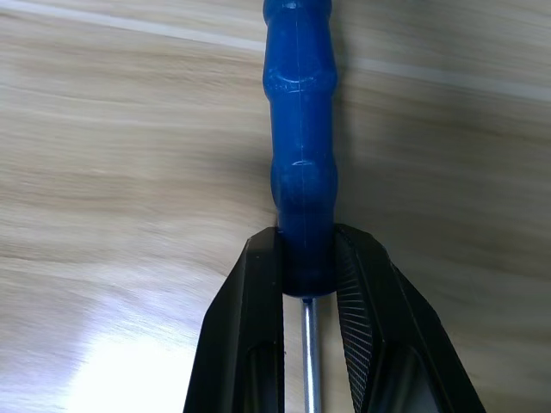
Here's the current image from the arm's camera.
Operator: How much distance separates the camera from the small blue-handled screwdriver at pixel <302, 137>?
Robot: 8.9 centimeters
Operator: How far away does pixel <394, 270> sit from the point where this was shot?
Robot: 7.2 centimeters
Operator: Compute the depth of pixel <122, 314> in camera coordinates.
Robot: 11.1 centimeters
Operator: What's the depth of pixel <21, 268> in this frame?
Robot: 11.2 centimeters
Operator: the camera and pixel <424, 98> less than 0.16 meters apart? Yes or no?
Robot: yes
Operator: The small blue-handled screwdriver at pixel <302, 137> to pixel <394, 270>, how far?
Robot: 4.1 centimeters
